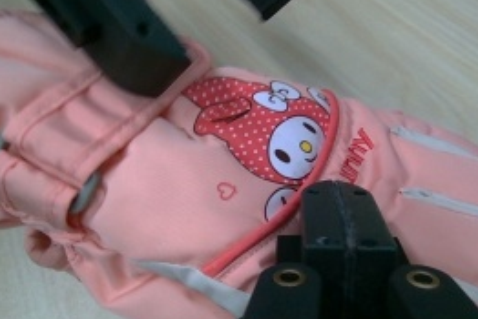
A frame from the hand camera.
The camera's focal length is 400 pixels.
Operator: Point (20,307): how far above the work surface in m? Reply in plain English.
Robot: It's 0.000 metres up.
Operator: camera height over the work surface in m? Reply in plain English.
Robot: The camera is at 0.158 metres.
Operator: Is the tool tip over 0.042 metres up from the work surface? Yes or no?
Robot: yes
